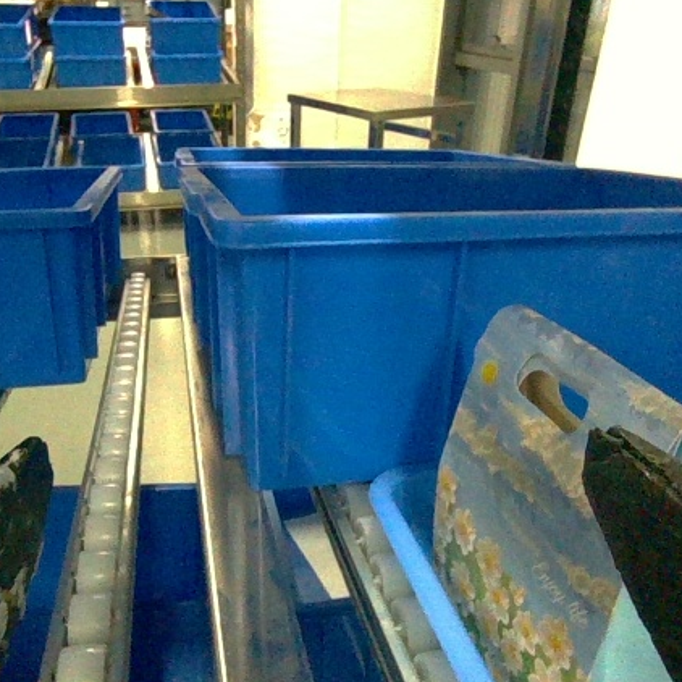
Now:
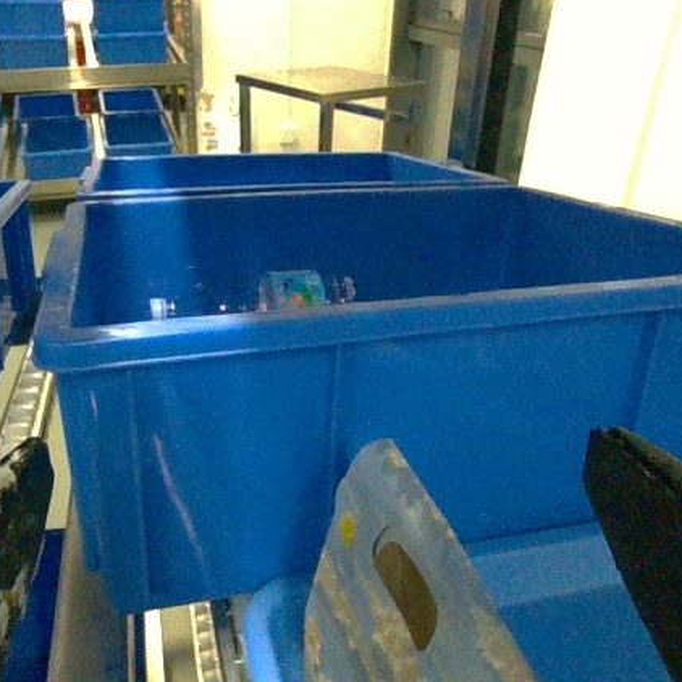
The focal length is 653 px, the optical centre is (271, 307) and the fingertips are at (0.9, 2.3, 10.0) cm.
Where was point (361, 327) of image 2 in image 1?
[481, 228]
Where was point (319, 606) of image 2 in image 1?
[455, 453]
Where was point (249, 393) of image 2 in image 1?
[388, 281]
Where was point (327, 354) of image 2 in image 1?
[453, 251]
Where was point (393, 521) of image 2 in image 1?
[536, 352]
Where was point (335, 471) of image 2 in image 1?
[454, 364]
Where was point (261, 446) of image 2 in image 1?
[393, 333]
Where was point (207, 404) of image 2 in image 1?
[353, 288]
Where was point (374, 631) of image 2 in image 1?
[522, 438]
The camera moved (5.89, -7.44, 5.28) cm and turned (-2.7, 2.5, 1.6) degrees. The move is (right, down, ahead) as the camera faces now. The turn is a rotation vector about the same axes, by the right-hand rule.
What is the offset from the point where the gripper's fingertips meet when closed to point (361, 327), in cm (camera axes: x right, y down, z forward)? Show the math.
In image 1: (481, 228)
Lens distortion: small
Corrected for the turn = (481, 228) rotated by (2.7, -2.5, -1.6) degrees = (449, 192)
Shift in y = 192 - 327 = -135 px
Pixels from centre = 192 - 307 = -115 px
Depth = (focal length × move down - pixels from centre × move ahead) / shift = (653 × (-7.44) - (-115) × 5.28) / (-135) = (-4858.32 - (-607.2)) / (-135) = -4251.12 / (-135) = 31.5 cm
Right of the camera = (x - centre x) × depth / focal length = (361 - 271) × 31.5 / 653 = 4.3 cm
Down from the camera = (y - centre y) × depth / focal length = (327 - 307) × 31.5 / 653 = 1.0 cm
Offset = (right, down, depth) - fingertips = (4.3, 1.0, 31.5) - (0.9, 2.3, 10.0) = (3.4, -1.3, 21.5) cm
Between the fingers? no
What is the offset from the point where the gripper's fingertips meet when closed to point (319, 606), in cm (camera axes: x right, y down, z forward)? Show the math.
In image 1: (455, 453)
Lens distortion: small
Corrected for the turn = (455, 453) rotated by (2.7, -2.5, -1.6) degrees = (427, 415)
Shift in y = 415 - 606 = -191 px
Pixels from centre = 415 - 307 = 108 px
Depth = (focal length × move down - pixels from centre × move ahead) / shift = (653 × (-7.44) - 108 × 5.28) / (-191) = (-4858.32 - 570.24) / (-191) = -5428.56 / (-191) = 28.4 cm
Right of the camera ≈ 2.1 cm
Down from the camera ≈ 13.2 cm
Offset = (right, down, depth) - fingertips = (2.1, 13.2, 28.4) - (0.9, 2.3, 10.0) = (1.2, 10.9, 18.4) cm
Between the fingers? no
